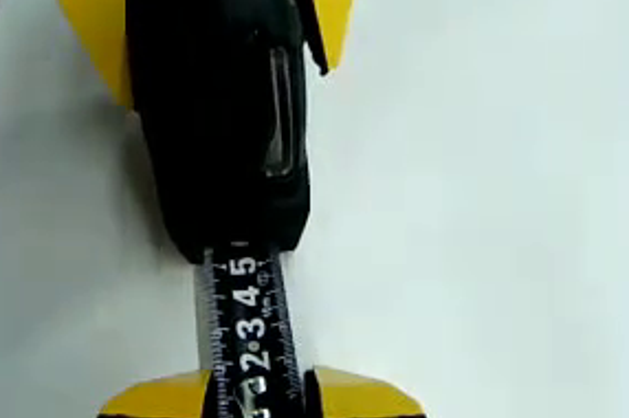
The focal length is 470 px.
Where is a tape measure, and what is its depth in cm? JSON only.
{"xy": [258, 377], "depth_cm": 11.3}
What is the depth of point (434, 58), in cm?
21.0
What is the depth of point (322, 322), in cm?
13.7
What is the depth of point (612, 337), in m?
0.121
